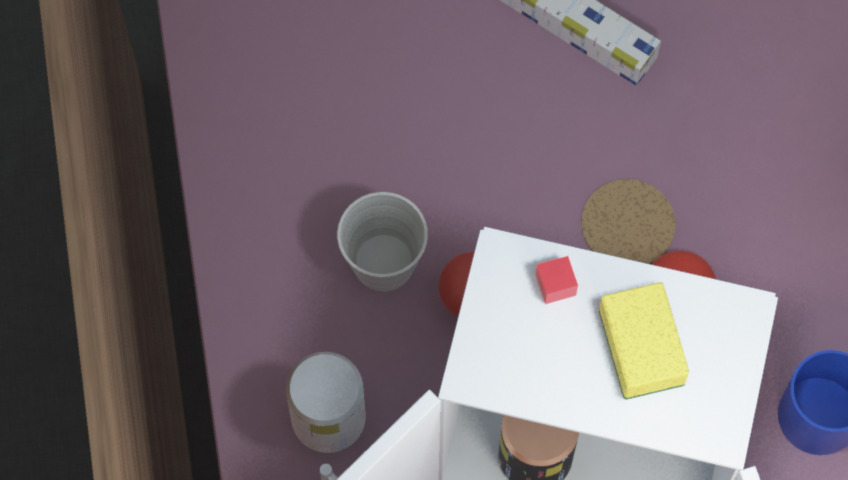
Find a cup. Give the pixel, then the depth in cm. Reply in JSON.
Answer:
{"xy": [382, 239], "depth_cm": 243.8}

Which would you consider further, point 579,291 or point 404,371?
point 404,371

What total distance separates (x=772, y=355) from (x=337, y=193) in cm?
47.5

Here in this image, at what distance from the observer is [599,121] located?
8.159ft

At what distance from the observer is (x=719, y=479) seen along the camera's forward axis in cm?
223.8

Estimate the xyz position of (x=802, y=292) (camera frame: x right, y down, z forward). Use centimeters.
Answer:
(38.6, 5.4, 242.3)

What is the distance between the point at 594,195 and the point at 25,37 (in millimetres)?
1234

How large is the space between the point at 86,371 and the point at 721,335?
56.0cm

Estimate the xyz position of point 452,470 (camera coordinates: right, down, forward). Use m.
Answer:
(0.028, 0.228, 2.354)

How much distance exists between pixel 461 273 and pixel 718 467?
31.7 centimetres

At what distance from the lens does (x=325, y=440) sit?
2.315m

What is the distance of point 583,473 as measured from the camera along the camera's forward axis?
2.353 m

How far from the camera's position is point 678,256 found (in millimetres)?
2370

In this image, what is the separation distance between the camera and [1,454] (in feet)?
10.487

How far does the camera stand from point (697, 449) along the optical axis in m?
2.051

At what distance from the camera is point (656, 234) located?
244.0 cm

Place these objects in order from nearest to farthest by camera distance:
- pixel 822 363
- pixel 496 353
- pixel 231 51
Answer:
pixel 496 353 < pixel 822 363 < pixel 231 51
